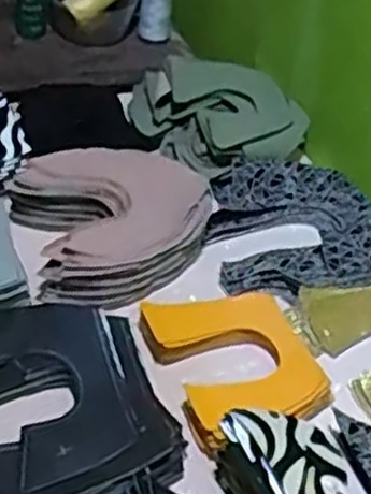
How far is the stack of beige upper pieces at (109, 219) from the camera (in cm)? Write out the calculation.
Edge pixels: (8, 214), (211, 214)
Real size ~ 20.0 cm
Size in pixels = 211 - 8 = 203 px
Focal length ~ 840 px
Distance = focal length * real size / size in pixels = 840 * 20.0 / 203 = 82.8 cm
